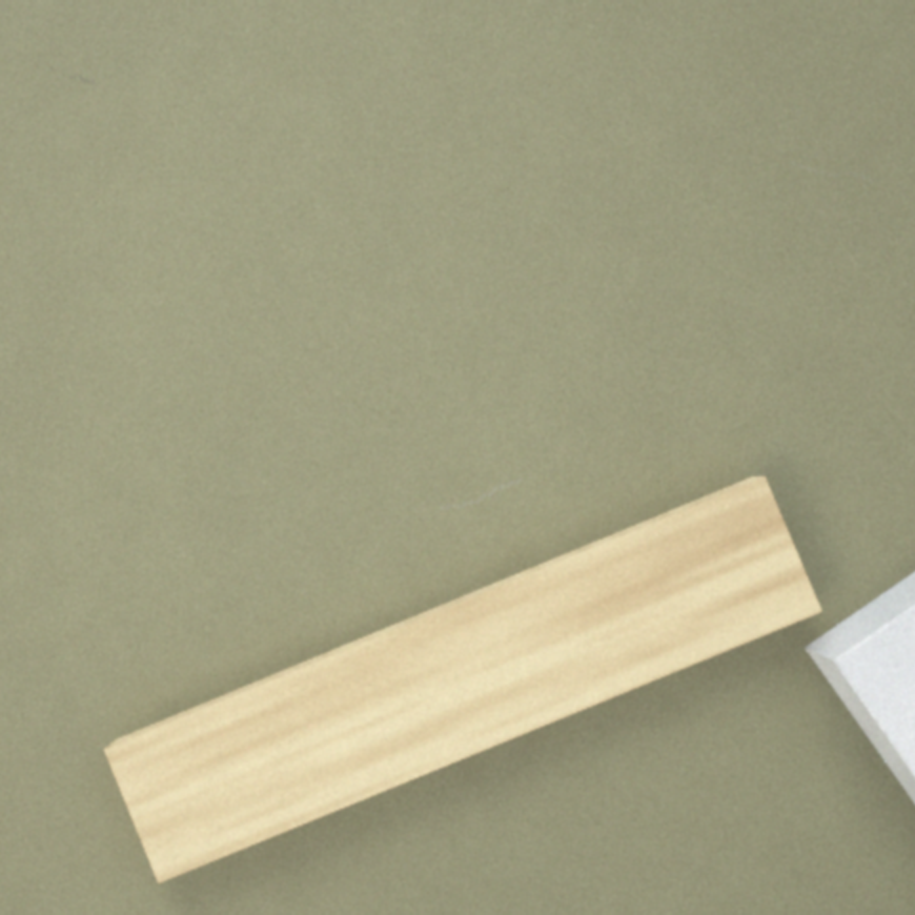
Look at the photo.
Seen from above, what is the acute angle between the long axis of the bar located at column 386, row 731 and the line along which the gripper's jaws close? about 24 deg
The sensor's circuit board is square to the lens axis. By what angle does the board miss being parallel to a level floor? about 2 deg
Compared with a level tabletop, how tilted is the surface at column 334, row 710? about 0 deg
